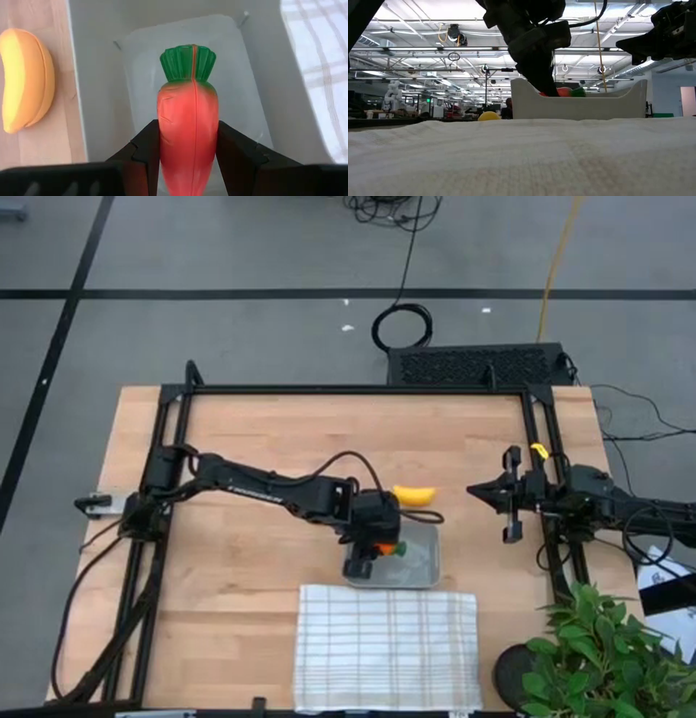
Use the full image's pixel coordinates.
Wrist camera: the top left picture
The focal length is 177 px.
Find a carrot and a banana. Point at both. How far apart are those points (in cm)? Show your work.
Carrot: at (187, 135), depth: about 8.5 cm
Banana: at (24, 79), depth: about 14.4 cm
Offset in the image plane: about 13.5 cm
Depth offset = 14.4 - 8.5 = 5.9 cm
Straight-line distance = sqrt(offset in the image plane^2 + depth offset^2) = sqrt(13.5^2 + 5.9^2) = 14.7 cm
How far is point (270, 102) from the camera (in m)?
0.153
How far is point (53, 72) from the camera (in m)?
0.165
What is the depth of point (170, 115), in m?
0.088
